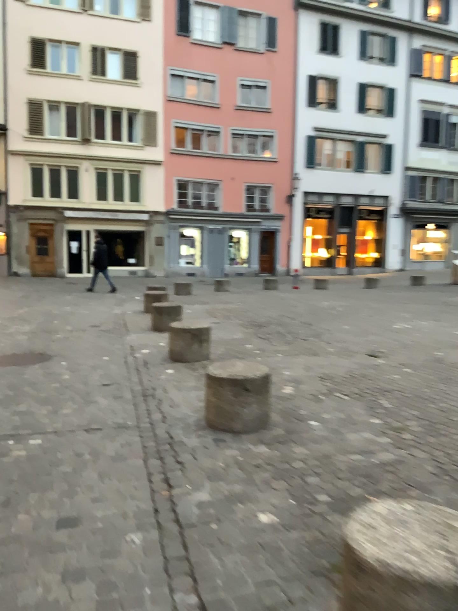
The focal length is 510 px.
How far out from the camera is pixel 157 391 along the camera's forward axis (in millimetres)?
4699

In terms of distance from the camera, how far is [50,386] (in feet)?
15.4

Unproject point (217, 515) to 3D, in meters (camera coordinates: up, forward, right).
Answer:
(-1.07, 2.53, -0.05)

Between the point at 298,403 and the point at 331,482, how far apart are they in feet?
4.77

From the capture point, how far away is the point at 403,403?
4.26 m

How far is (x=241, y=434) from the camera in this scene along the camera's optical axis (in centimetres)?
361

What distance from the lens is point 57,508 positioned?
2.57 metres

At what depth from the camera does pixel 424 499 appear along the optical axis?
267cm

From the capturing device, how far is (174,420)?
3941 mm

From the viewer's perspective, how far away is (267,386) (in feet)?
12.1

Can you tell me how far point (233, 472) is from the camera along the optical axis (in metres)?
3.01

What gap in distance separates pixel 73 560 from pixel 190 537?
516mm

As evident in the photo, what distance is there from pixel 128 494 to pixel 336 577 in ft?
3.90

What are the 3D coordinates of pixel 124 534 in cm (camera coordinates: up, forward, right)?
(-108, 235, -48)

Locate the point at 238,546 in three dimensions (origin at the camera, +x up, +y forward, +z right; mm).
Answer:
(-1099, 2270, 47)

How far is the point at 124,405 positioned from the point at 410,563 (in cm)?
314
